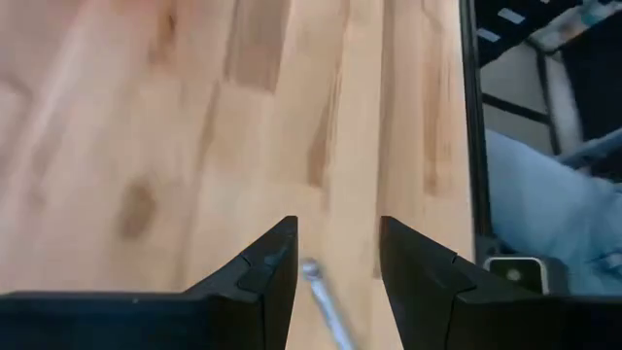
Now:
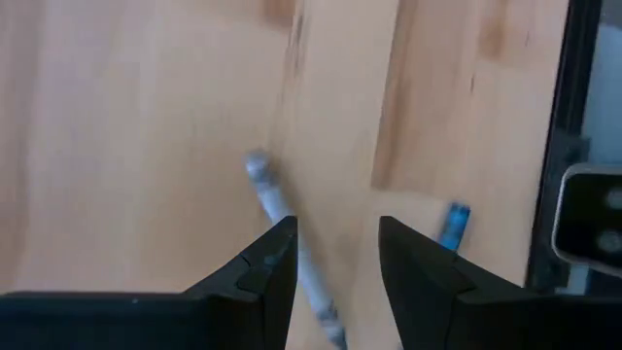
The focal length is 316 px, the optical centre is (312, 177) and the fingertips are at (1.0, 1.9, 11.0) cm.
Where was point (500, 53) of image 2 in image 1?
[436, 193]
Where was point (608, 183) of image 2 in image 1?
[508, 267]
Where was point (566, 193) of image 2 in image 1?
[490, 269]
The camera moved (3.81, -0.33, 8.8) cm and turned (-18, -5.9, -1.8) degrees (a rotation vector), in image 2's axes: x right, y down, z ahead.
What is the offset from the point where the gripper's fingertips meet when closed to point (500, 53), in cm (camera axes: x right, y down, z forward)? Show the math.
Match in image 1: (436, 193)
Lens distortion: small
Corrected for the turn = (436, 193) rotated by (18, 5.9, 1.8) degrees = (481, 95)
Disparity in y = 95 − 53 = 42 px
Pixels from centre = 95 − 177 = -82 px
Depth = (focal length × move down − pixels from centre × move ahead) ÷ disparity = (316 × (-0.33) − (-82) × 8.8) ÷ 42 = (-104.28 − (-721.6)) ÷ 42 = 617.32 ÷ 42 = 14.7 cm
Right of the camera = (x − centre x) × depth ÷ focal length = (500 − 312) × 14.7 ÷ 316 = 8.7 cm
Down from the camera = (y − centre y) × depth ÷ focal length = (53 − 177) × 14.7 ÷ 316 = -5.8 cm
From the fingertips = (right, down, depth) − fingertips = (8.7, -5.8, 14.7) − (1.0, 1.9, 11.0) = (7.7, -7.7, 3.7) cm
Would the fingertips close on that exact spot? no
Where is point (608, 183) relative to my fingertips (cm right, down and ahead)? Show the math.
Match in image 1: (508, 267)
Lens distortion: small
Corrected for the turn = (508, 267) rotated by (18, 5.9, 1.8) degrees = (545, 175)
Disparity in x = 545 − 608 = -63 px
Pixels from centre = 545 − 312 = 233 px
Depth = (focal length × move right − pixels from centre × move ahead) ÷ disparity = (316 × 3.81 − 233 × 8.8) ÷ (-63) = (1203.96 − 2050.4) ÷ (-63) = -846.44 ÷ (-63) = 13.4 cm
Right of the camera ≈ 12.7 cm
Down from the camera ≈ 0.2 cm
From the fingertips = (right, down, depth) − fingertips = (12.7, 0.2, 13.4) − (1.0, 1.9, 11.0) = (11.7, -1.7, 2.4) cm
Would the fingertips close on that exact spot? no
